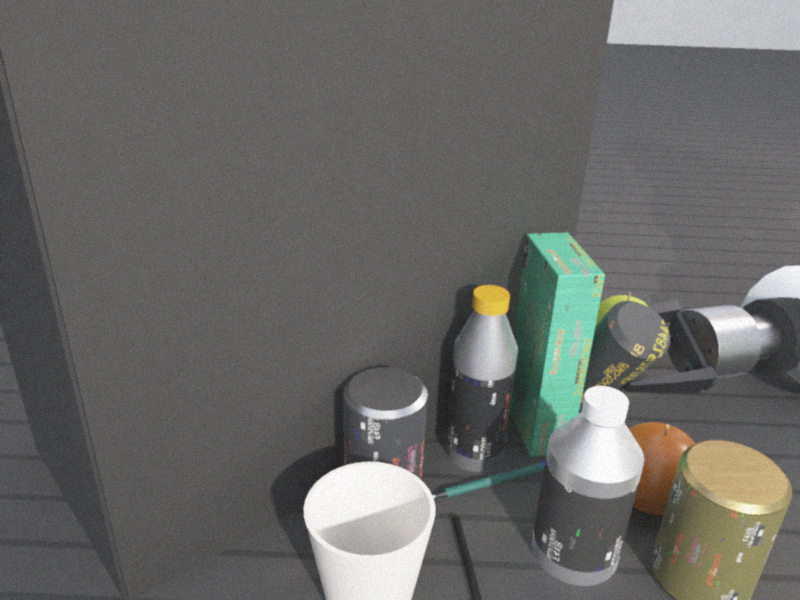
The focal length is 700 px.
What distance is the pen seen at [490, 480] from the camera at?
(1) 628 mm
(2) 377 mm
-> (1) 628 mm
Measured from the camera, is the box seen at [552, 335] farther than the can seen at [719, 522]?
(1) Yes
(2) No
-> (1) Yes
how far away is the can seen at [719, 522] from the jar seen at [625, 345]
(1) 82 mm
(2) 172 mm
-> (2) 172 mm
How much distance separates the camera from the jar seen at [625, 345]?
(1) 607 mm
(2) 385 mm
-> (1) 607 mm
